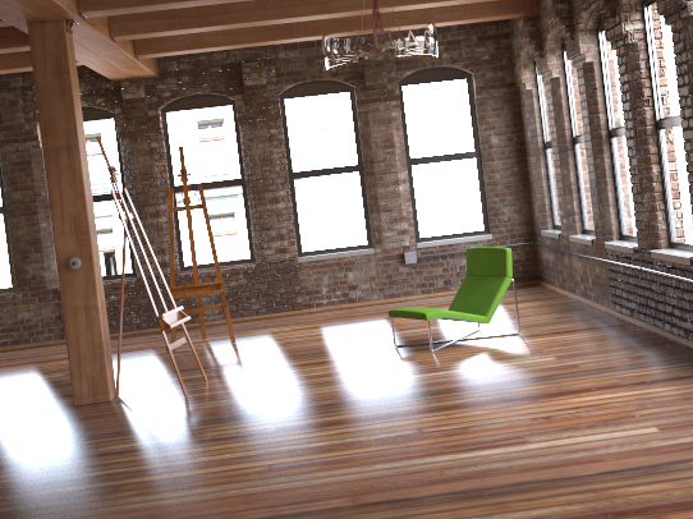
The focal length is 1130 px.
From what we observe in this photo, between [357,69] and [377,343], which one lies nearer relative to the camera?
[357,69]

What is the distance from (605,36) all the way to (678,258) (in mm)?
2201

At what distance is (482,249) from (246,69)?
185 inches

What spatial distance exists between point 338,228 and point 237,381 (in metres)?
5.01

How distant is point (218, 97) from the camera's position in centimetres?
1405

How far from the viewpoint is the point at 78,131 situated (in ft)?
30.0

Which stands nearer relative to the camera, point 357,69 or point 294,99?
point 357,69

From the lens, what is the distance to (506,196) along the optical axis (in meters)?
14.1

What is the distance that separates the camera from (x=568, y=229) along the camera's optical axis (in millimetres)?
12221

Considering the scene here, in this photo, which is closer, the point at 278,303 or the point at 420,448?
the point at 420,448

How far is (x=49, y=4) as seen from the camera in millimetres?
8336

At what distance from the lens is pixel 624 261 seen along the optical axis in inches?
395

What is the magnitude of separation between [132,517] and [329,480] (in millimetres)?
1003

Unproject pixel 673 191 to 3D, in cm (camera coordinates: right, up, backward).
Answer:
(261, 55, -895)

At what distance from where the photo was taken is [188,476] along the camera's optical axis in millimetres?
6412

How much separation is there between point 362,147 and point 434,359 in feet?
17.3

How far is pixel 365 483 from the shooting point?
19.0 ft

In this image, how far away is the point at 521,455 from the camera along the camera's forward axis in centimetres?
593

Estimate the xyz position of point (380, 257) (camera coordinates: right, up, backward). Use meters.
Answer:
(0.42, 0.03, -14.10)

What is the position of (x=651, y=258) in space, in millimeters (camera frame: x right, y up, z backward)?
(2501, 5, -9213)

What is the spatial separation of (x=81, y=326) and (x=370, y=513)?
456 cm

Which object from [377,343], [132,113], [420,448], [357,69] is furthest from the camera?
[132,113]

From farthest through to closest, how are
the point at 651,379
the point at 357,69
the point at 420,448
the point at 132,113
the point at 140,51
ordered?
the point at 132,113, the point at 140,51, the point at 357,69, the point at 651,379, the point at 420,448
